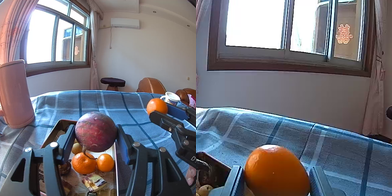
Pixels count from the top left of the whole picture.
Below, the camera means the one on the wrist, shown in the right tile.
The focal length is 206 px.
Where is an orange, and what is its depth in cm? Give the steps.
Location: (277, 175)
Edge pixels: (254, 195), (298, 159)
Size in the image = √((298 − 254)² + (195 − 159)²) = 57 px
Physical size ≈ 3.2 cm
Depth = focal length × physical size / size in the image = 206 × 3.2 / 57 = 11.6 cm
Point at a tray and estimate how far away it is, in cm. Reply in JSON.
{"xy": [219, 172], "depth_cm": 30.4}
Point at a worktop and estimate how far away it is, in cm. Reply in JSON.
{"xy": [389, 189], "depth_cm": 32.4}
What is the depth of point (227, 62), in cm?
123.8
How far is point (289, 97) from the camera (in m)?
1.612
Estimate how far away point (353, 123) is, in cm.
227.2
